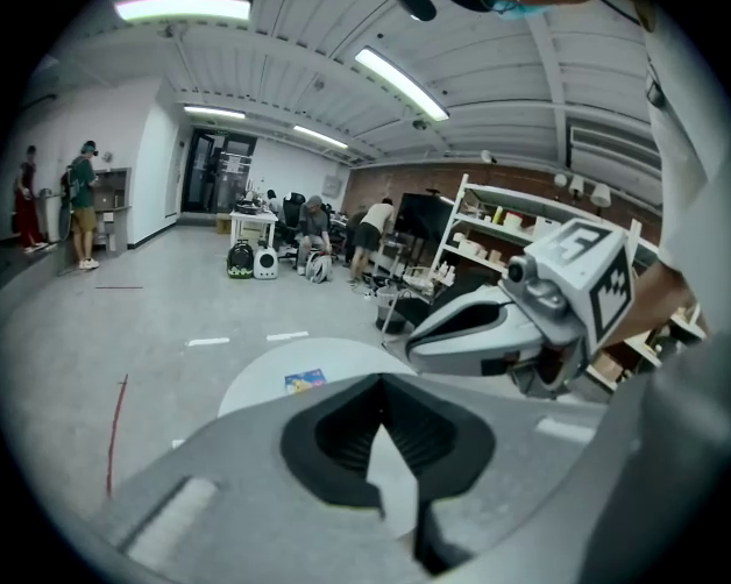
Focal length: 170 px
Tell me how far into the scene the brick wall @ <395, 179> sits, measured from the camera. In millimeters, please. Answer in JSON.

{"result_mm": 3647}

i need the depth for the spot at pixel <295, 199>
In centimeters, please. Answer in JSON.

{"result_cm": 253.1}

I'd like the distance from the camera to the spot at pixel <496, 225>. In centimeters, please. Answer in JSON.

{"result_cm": 155.8}

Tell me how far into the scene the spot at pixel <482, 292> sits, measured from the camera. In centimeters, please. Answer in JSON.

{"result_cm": 15.7}

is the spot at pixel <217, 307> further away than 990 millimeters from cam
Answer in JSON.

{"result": true}

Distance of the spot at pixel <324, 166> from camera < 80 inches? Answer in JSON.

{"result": false}

